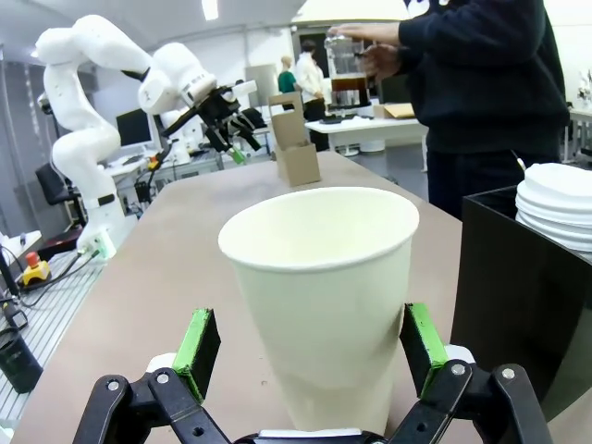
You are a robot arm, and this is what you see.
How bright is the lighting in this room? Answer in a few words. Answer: Bright indoor lighting
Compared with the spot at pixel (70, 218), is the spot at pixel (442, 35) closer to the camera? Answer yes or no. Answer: yes
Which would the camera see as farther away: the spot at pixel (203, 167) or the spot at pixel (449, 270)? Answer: the spot at pixel (203, 167)
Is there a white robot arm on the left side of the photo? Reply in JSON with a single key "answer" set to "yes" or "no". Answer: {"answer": "yes"}
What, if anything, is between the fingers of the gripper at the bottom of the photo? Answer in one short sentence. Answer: A white paper cup is between the gripper's fingers.
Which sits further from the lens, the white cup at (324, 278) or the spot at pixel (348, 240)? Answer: the spot at pixel (348, 240)
